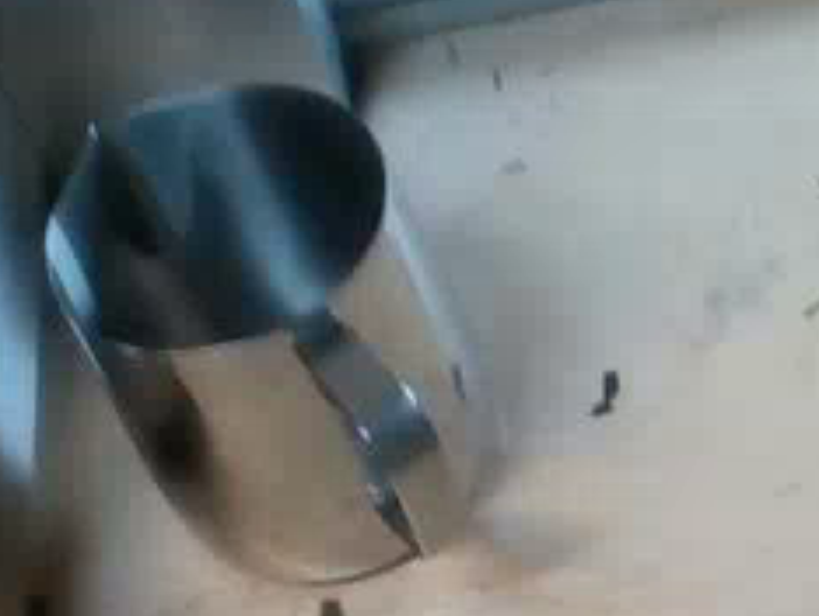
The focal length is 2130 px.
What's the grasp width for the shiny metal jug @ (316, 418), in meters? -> 0.07 meters wide.
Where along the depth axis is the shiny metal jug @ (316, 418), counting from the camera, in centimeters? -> Around 44 centimeters.
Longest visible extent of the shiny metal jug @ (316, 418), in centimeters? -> 11 centimeters end to end.
